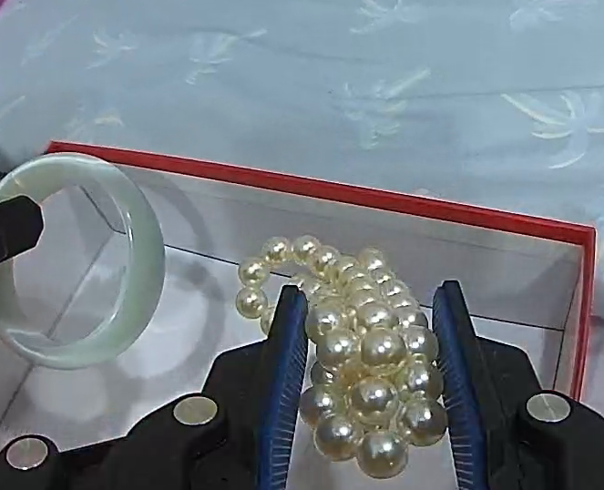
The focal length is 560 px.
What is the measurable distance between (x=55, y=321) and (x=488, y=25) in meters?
0.256

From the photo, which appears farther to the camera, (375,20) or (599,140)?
(375,20)

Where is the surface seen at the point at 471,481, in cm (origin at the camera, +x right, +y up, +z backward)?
(2.3, -3.5, -7.4)

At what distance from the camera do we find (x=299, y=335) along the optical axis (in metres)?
0.112

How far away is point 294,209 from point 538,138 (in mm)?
101

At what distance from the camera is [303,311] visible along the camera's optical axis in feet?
0.388

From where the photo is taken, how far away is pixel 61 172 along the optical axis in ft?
0.616

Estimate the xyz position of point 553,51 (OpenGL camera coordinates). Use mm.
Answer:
(117, 89, -234)

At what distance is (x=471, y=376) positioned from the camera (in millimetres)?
91

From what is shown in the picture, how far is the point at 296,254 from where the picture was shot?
0.149m

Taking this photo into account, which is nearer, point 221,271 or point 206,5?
point 221,271

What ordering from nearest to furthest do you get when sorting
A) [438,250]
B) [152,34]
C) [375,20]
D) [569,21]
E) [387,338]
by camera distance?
1. [387,338]
2. [438,250]
3. [569,21]
4. [375,20]
5. [152,34]

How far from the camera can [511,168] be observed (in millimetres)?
205

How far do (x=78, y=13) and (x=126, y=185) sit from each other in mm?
259

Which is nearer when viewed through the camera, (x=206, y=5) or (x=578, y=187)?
(x=578, y=187)

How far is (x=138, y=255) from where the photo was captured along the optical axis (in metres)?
0.179

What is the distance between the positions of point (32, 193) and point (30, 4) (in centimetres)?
31.2

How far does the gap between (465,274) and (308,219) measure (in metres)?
0.058

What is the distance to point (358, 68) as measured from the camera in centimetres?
26.0

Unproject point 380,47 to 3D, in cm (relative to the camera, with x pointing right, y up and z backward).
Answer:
(3.8, 9.7, -26.5)

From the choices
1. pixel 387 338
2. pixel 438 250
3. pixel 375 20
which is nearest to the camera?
pixel 387 338

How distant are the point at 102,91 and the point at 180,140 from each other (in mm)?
76

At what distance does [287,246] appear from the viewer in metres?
0.151
